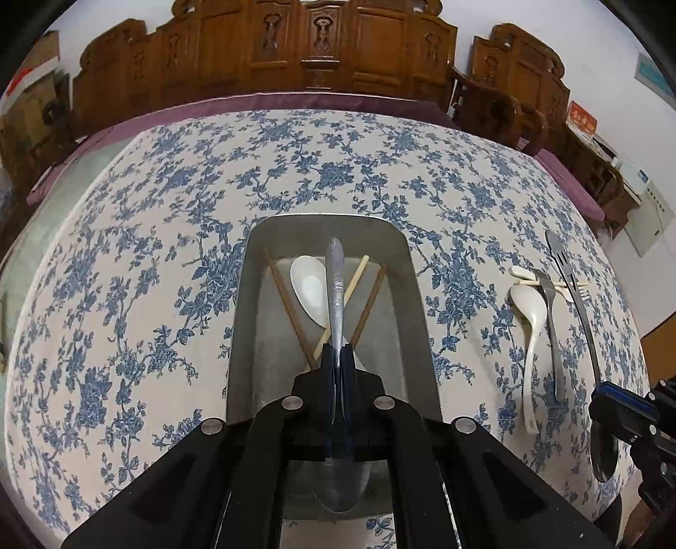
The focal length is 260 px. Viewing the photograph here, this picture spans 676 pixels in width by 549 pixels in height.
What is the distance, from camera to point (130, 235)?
0.245 m

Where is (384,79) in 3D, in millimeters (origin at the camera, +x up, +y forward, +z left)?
(904, 850, -203)

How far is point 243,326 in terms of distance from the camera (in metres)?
0.167

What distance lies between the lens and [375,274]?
0.783 ft

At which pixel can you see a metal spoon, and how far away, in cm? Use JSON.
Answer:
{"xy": [336, 279], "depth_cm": 13.8}

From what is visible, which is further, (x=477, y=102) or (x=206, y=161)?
(x=477, y=102)

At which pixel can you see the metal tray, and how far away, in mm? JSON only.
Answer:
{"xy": [416, 304], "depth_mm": 182}

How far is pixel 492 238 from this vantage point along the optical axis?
0.293 metres

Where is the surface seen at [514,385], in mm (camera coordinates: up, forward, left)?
(-93, 192, -167)

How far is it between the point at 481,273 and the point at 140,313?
1.170 ft

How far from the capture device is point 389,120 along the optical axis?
1.537 feet

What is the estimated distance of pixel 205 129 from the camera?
40.4 cm

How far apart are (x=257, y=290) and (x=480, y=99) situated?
3.221 feet

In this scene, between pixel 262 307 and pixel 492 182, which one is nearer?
pixel 262 307

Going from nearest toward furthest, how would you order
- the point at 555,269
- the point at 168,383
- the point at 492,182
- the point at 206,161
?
1. the point at 168,383
2. the point at 555,269
3. the point at 206,161
4. the point at 492,182

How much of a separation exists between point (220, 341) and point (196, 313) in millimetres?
37

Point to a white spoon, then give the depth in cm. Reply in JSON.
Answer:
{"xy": [308, 292], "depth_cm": 20.6}

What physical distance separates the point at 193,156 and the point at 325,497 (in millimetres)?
466

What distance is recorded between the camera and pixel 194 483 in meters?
0.043

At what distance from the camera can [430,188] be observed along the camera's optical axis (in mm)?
333
